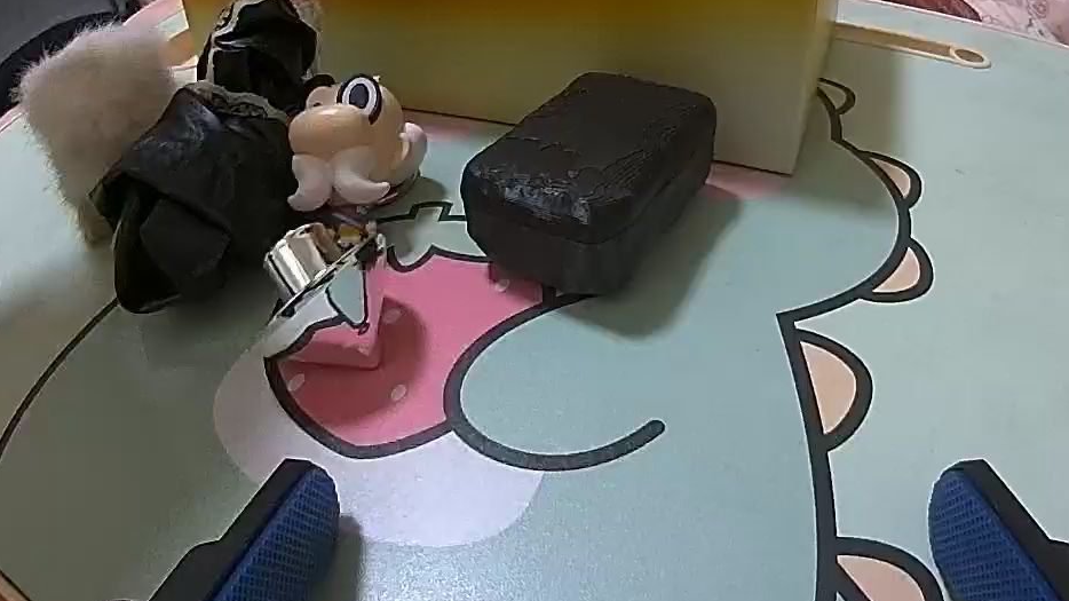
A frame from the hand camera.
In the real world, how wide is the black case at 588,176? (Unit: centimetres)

4.2cm

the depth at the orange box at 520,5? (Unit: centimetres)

17.6cm

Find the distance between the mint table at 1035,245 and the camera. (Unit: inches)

6.6in

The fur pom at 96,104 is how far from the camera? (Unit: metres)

0.142m

